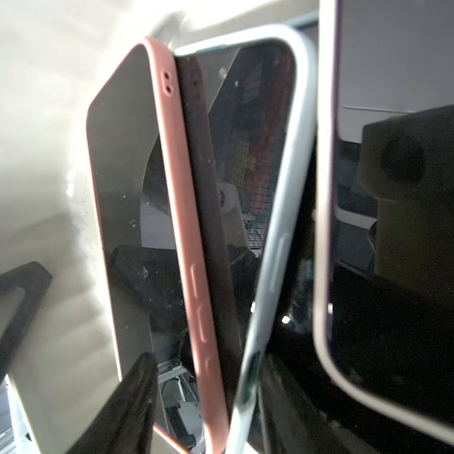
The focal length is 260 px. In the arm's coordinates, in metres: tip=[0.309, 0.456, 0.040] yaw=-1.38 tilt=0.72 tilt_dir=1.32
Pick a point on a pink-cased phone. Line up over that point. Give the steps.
Pink-cased phone: pixel (181, 198)
Where the gripper would land: (214, 368)
Offset right in the picture ~ -0.008 m
Offset up in the picture ~ 0.059 m
Picture right, in the arm's axes = (cos(yaw), sin(yaw)) = (cos(-1.38), sin(-1.38)) = (0.190, -0.982)
Picture up, in the arm's axes = (-sin(yaw), cos(yaw)) = (0.982, 0.190)
Move = offset right * picture right + offset up * picture up = -0.008 * (0.190, -0.982) + 0.059 * (0.982, 0.190) = (0.056, 0.019) m
Goal = tip + move = (0.309, 0.456) + (0.056, 0.019) = (0.365, 0.475) m
Length of the move = sqrt(0.056**2 + 0.019**2) = 0.059 m
Lined up to begin with (within 0.02 m)? 0.059 >= 0.02, so no
